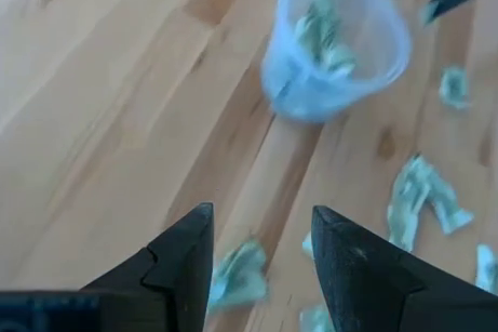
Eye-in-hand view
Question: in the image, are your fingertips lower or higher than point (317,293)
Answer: higher

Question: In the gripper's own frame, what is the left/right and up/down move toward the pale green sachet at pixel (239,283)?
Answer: left 0.008 m, down 0.111 m

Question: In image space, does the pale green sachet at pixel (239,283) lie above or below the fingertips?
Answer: below

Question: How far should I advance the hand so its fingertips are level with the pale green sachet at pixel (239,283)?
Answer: 0.110 m

